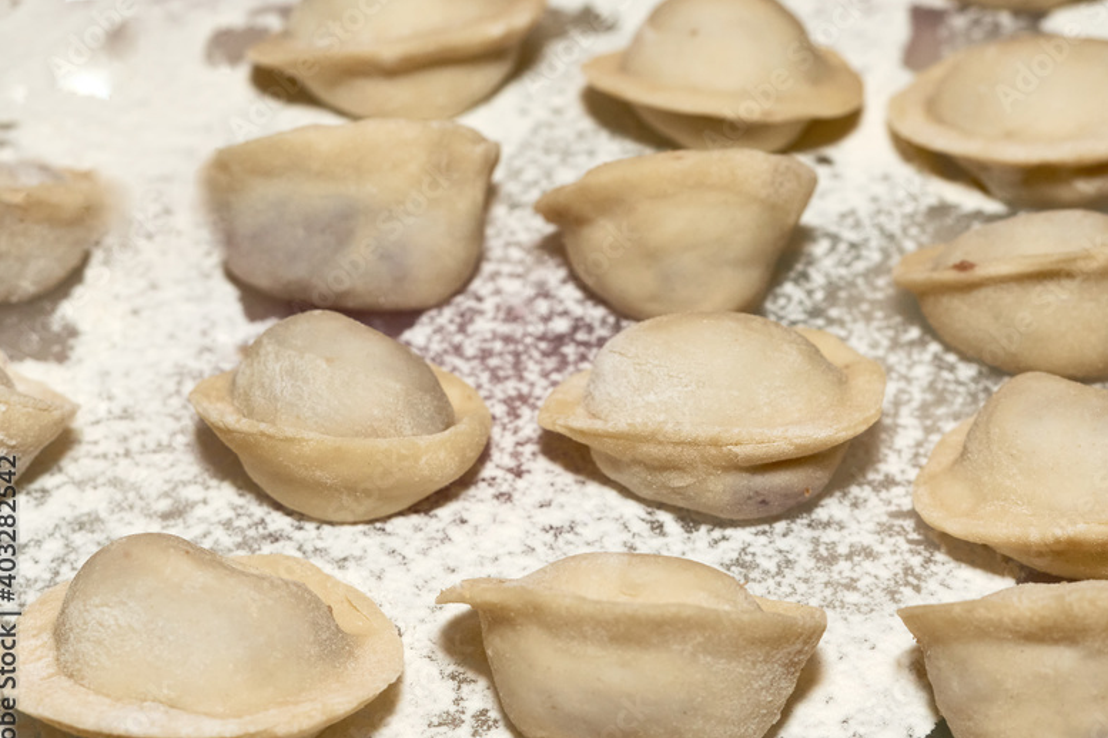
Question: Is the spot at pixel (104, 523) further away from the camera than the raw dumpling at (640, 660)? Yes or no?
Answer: yes

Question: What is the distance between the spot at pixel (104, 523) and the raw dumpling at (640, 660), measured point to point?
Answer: 9 centimetres

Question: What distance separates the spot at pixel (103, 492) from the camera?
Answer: 33 centimetres

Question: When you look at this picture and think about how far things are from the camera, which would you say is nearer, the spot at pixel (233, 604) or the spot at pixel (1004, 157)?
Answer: the spot at pixel (233, 604)

